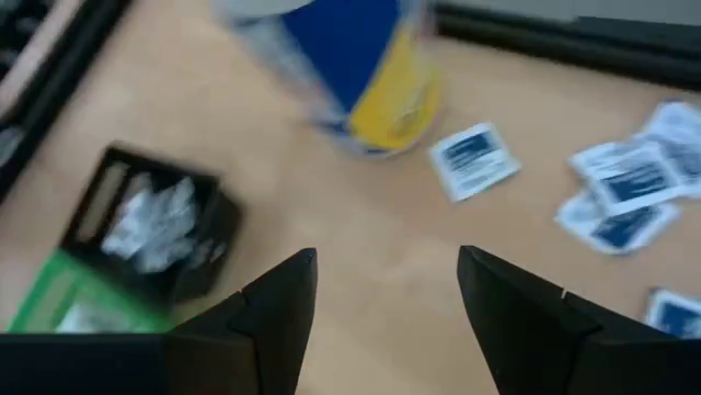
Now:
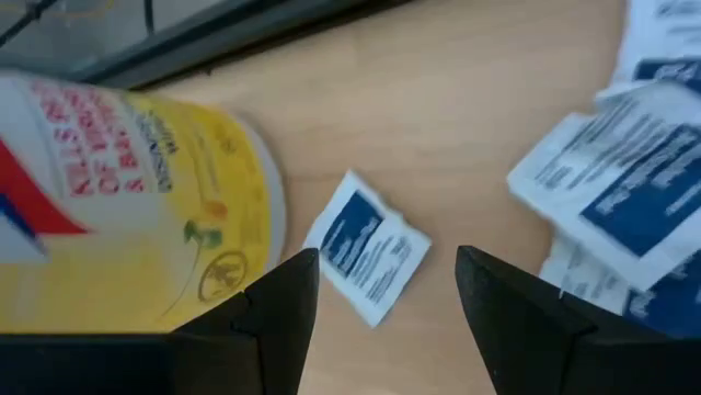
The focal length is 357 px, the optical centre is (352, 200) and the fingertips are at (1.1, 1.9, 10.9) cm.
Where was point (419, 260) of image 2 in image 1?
[507, 174]
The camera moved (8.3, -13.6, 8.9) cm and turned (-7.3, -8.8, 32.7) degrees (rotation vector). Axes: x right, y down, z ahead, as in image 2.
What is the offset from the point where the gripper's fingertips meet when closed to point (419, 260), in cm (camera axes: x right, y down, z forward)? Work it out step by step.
Same point in image 1: (507, 174)
Lens distortion: small
Without the rotation = (507, 174) rotated by (7.3, 8.8, -32.7) degrees = (523, 20)
Parallax in y = 20 - 260 = -240 px
Pixels from centre = 20 - 200 = -180 px
Depth = (focal length * move down - pixels from centre * move ahead) / parallax = (357 * (-13.6) - (-180) * 8.9) / (-240) = (-4855.2 - (-1602)) / (-240) = -3253.2 / (-240) = 13.6 cm
Right of the camera = (x - centre x) * depth / focal length = (419 - 352) * 13.6 / 357 = 2.6 cm
Down from the camera = (y - centre y) * depth / focal length = (260 - 200) * 13.6 / 357 = 2.3 cm
From the fingertips = (right, down, depth) - fingertips = (2.6, 2.3, 13.6) - (1.1, 1.9, 10.9) = (1.5, 0.4, 2.7) cm
Between the fingers? no
